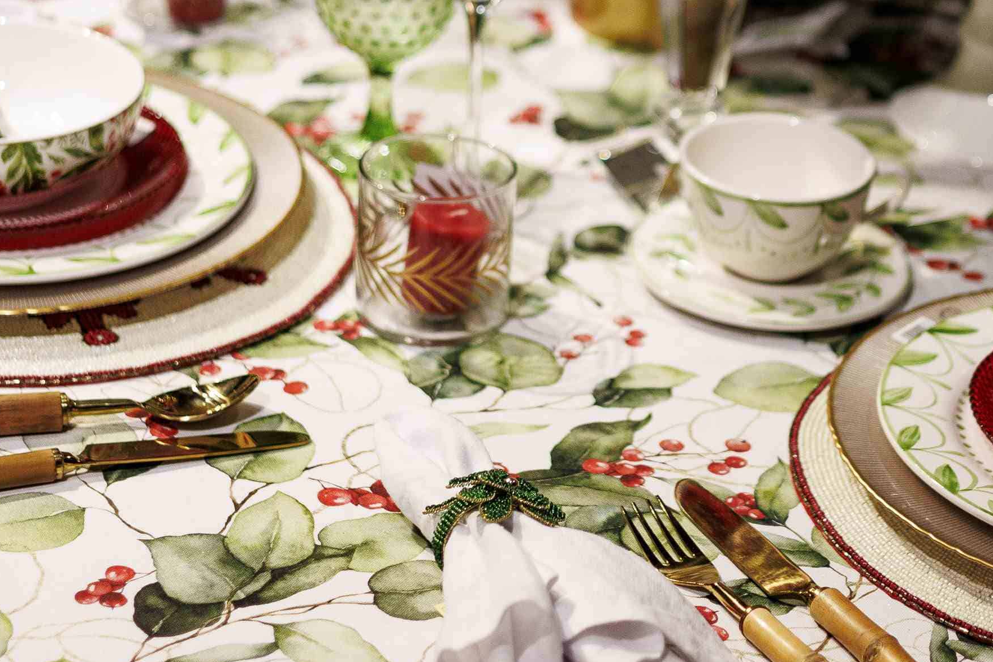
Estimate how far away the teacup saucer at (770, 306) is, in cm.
120.9
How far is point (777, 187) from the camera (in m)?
1.199
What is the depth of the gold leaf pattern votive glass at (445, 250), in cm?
114.3
